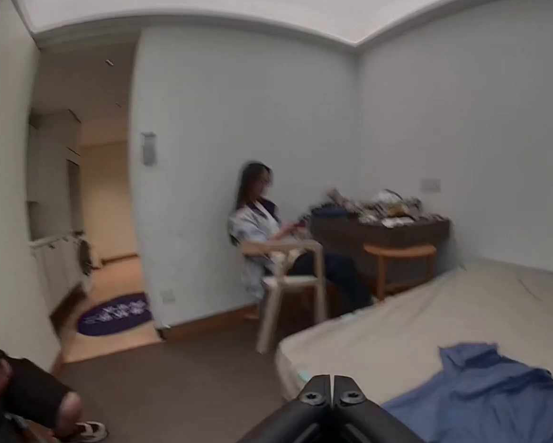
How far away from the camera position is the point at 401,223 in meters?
1.437

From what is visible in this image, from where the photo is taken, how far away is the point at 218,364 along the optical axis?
4.585ft

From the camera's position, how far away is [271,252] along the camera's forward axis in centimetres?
151.5

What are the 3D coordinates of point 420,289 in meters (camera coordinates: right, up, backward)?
(0.623, -0.290, -1.035)

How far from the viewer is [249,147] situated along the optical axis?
1.963 metres

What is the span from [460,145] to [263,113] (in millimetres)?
1438

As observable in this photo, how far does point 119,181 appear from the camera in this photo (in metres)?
4.048

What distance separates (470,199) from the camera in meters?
1.476

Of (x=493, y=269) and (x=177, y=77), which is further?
(x=177, y=77)

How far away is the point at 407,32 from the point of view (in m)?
1.747

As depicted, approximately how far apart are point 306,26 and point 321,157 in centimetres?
120.9

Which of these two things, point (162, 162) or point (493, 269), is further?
point (162, 162)

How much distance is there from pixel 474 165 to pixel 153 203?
2.132m

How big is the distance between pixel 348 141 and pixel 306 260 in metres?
1.289

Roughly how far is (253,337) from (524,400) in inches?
61.77

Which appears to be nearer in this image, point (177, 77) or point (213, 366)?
point (213, 366)

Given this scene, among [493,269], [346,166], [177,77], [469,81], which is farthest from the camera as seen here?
[346,166]

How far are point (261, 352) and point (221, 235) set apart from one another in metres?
0.848

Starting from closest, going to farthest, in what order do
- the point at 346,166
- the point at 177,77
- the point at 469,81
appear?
the point at 469,81 < the point at 177,77 < the point at 346,166

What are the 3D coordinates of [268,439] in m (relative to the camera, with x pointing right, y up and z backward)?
(-0.005, -0.059, -0.058)

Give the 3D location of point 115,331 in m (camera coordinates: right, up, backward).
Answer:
(-1.330, -0.802, -1.832)

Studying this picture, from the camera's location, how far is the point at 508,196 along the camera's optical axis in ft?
3.995

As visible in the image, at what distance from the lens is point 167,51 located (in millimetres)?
1661
